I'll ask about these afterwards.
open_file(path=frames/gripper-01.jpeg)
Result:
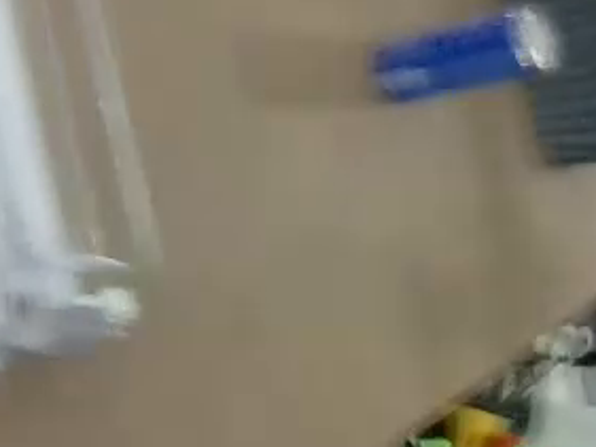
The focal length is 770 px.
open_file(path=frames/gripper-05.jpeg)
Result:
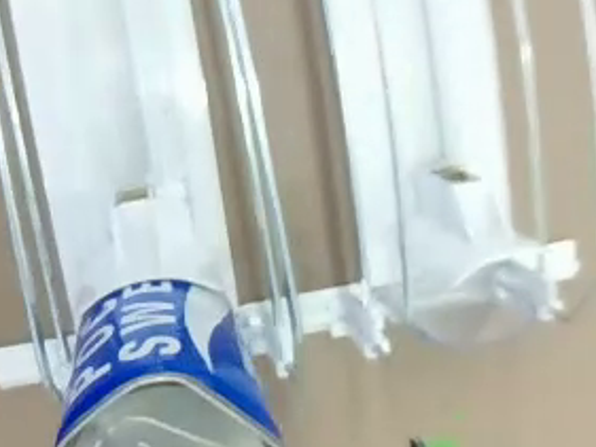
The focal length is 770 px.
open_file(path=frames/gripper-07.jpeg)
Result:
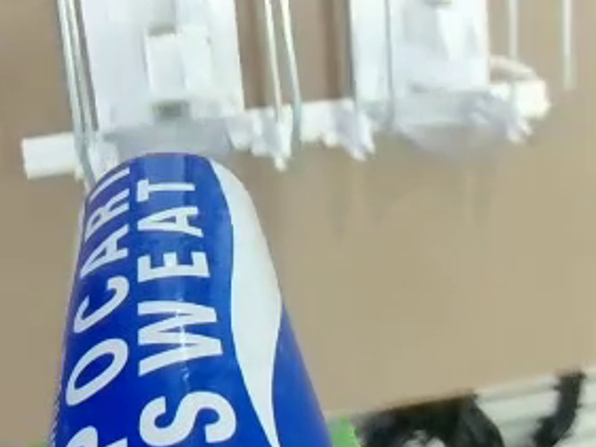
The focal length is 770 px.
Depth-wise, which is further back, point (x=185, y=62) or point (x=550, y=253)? point (x=550, y=253)
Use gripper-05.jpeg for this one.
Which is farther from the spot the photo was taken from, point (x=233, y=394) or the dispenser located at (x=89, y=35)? the dispenser located at (x=89, y=35)
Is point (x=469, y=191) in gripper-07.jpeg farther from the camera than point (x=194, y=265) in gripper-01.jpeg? nope
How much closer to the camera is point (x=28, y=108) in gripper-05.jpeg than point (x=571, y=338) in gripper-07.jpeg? 16.6 centimeters
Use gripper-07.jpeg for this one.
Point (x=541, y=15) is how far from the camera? 35.9 centimeters
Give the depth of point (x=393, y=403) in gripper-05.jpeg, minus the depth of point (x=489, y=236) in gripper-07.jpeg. -6.7 centimeters
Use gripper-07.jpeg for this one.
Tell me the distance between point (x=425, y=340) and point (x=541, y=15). 17.9 centimeters
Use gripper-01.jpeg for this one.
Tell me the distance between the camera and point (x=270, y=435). 48.4 centimeters
